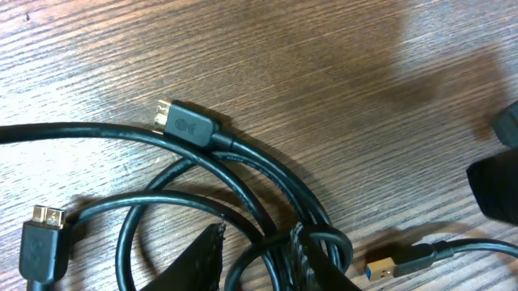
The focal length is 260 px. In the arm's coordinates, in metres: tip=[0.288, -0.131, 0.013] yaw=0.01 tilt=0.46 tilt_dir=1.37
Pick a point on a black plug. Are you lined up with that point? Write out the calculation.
Black plug: pixel (45, 233)
Going straight down, the gripper lands at: (253, 224)
Gap right in the picture ≈ -0.080 m
Gap up in the picture ≈ -0.001 m
Picture right, in the arm's axes = (cos(yaw), sin(yaw)) = (cos(0.01), sin(0.01)) = (1.000, 0.010)
Picture up, in the arm's axes = (-sin(yaw), cos(yaw)) = (-0.010, 1.000)
Move = gap right * picture right + gap up * picture up = -0.080 * (1.000, 0.010) + (-0.001) * (-0.010, 1.000) = (-0.080, -0.002) m
Target = tip + move = (0.288, -0.131) + (-0.080, -0.002) = (0.208, -0.133) m
Length of the move = sqrt((-0.080)^2 + (-0.002)^2) = 0.080 m
Lined up (within 0.02 m)? 0.080 >= 0.02, so no
